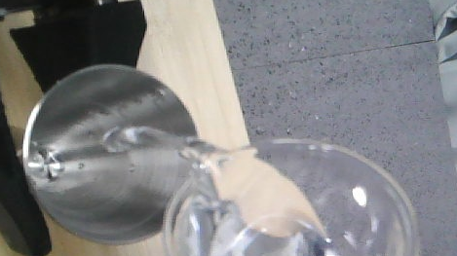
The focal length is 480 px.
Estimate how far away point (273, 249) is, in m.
0.12
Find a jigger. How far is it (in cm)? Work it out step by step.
Location: (106, 153)
Opposite edges: (61, 225), (154, 79)
Size in pixels = √((154 − 61)² + (225 − 79)²) = 173 px
Actual size ≈ 4.3 cm
Distance from the camera = focal length × actual size / size in pixels = 480 × 4.3 / 173 = 11.9 cm
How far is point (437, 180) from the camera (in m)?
0.56
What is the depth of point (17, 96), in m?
0.23
